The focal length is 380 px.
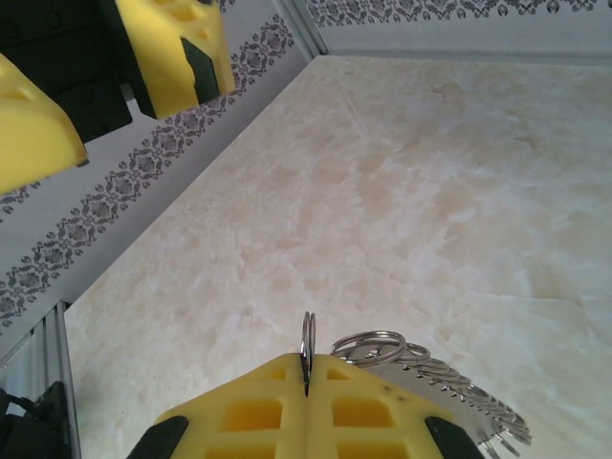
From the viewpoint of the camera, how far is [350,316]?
367 millimetres

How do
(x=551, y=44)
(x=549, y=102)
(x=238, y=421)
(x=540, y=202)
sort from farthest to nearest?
1. (x=551, y=44)
2. (x=549, y=102)
3. (x=540, y=202)
4. (x=238, y=421)

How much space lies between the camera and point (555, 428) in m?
0.24

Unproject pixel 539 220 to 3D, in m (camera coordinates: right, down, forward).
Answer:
(0.204, -0.011, 0.326)

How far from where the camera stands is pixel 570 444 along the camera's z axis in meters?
0.23

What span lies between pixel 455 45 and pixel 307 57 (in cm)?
35.7

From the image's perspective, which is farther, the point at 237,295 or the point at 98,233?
the point at 98,233

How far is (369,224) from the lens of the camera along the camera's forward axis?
42.7 centimetres

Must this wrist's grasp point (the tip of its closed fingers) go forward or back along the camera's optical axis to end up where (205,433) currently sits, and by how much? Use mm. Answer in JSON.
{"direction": "back", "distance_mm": 34}

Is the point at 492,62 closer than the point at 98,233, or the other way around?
the point at 492,62

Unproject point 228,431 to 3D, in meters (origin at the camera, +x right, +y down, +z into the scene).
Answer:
(-0.013, 0.034, 0.064)

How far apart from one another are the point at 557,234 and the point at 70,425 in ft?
1.97

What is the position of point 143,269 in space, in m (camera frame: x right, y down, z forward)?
(-0.272, 0.060, 0.627)

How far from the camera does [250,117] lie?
797 mm

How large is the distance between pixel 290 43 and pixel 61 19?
0.71m

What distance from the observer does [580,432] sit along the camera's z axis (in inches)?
9.14

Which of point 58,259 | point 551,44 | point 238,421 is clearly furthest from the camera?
point 58,259

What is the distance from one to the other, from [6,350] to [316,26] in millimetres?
868

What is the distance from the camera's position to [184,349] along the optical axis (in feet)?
1.51

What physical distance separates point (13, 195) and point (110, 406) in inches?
15.64

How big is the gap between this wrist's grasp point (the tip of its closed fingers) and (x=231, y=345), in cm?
35.4

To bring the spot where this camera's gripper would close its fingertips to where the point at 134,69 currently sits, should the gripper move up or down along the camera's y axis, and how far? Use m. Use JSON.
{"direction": "up", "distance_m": 0.107}

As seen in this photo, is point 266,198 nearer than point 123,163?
Yes

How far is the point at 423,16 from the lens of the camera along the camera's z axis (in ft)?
1.82

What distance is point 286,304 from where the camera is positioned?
41.9 cm

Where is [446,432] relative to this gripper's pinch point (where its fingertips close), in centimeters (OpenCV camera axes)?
(2.1, -0.4, -3.5)

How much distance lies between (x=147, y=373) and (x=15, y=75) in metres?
0.45
